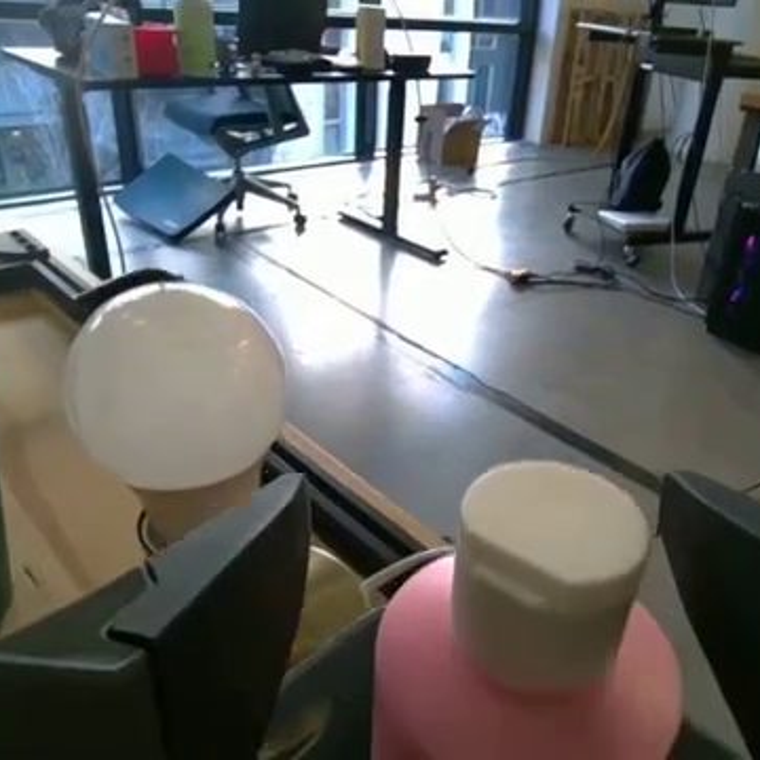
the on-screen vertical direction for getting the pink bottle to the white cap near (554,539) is up
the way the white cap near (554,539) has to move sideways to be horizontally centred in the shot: left.
